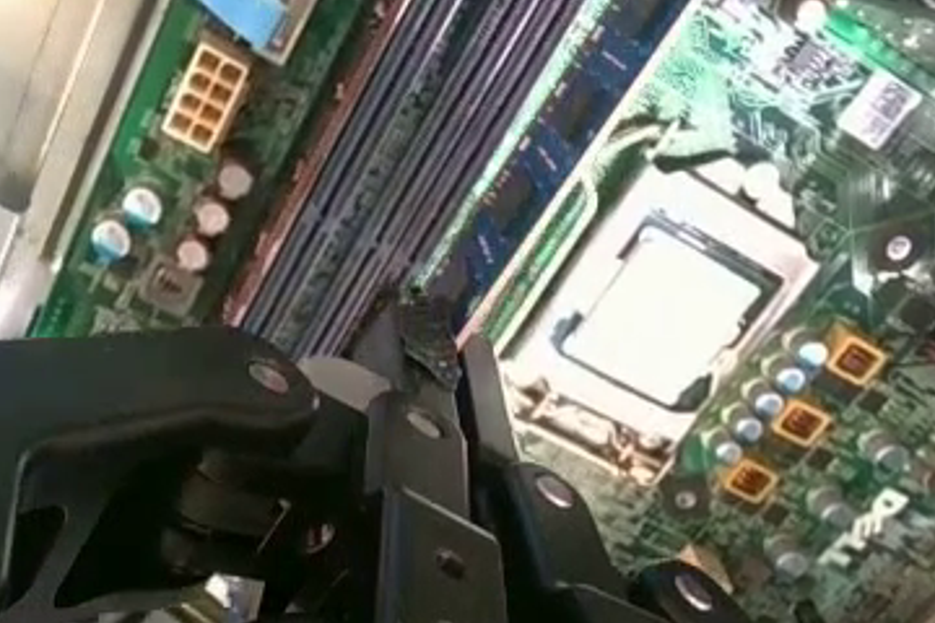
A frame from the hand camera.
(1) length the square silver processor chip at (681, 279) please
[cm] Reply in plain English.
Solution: Best guess, 6.6 centimetres.
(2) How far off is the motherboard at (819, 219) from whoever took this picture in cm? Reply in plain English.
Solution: Around 21.6 centimetres.
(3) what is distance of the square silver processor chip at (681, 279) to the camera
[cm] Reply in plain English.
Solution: Approximately 21.8 centimetres.
